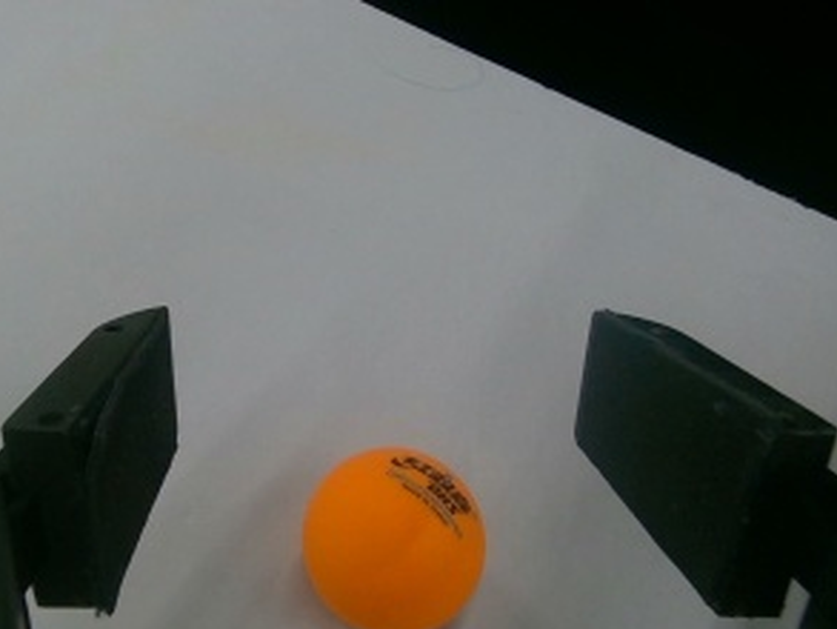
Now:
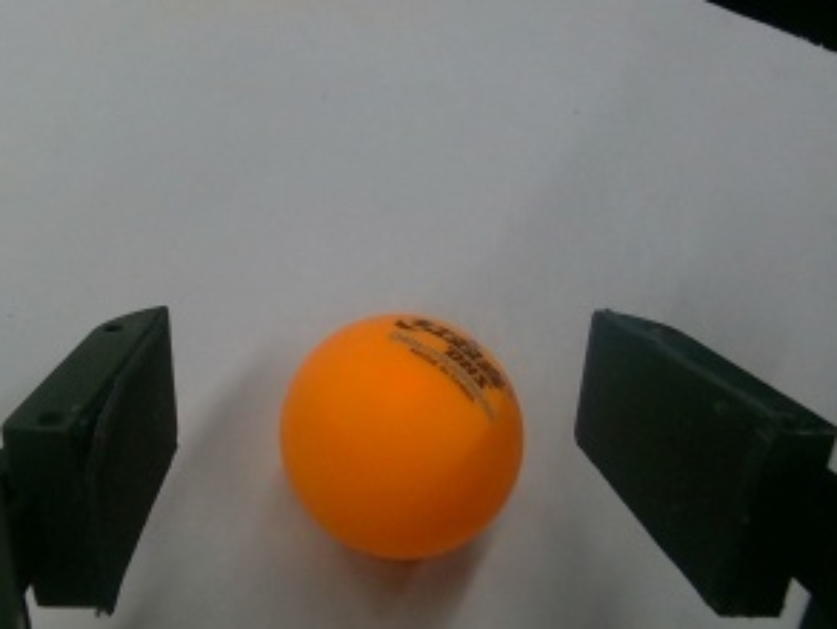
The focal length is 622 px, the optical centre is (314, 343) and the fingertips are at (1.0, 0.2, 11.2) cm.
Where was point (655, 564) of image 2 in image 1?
out of view
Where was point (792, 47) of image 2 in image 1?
[728, 180]
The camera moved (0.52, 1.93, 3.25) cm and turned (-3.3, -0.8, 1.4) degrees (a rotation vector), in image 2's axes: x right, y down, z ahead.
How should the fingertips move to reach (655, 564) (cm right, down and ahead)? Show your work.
Match in image 1: out of view, so can't triangulate
Depth by eye ≈ 12.0 cm
Right of the camera = (x - centre x) * depth / focal length = (655 - 314) * 12.0 / 622 = 6.6 cm
Down from the camera = (y - centre y) * depth / focal length = (564 - 343) * 12.0 / 622 = 4.3 cm
From the fingertips = (right, down, depth) - fingertips = (6.6, 4.3, 12.0) - (1.0, 0.2, 11.2) = (5.6, 4.1, 0.8) cm
Would the fingertips close on that exact spot? no
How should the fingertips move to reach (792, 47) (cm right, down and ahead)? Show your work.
Match in image 1: (728, 180)
Lens distortion: small
Corrected for the turn = (728, 180) rotated by (3.3, 0.8, -1.4) degrees = (743, 129)
Parallax in y = 129 - 47 = 82 px
Pixels from centre = 129 - 343 = -214 px
Depth = (focal length * move down - pixels from centre * move ahead) / parallax = (622 * 1.93 - (-214) * 3.25) / 82 = (1200.46 - (-695.5)) / 82 = 1895.96 / 82 = 23.1 cm
Right of the camera ≈ 17.9 cm
Down from the camera ≈ -11.2 cm
From the fingertips = (right, down, depth) - fingertips = (17.9, -11.2, 23.1) - (1.0, 0.2, 11.2) = (16.9, -11.4, 11.9) cm
Would the fingertips close on that exact spot? no
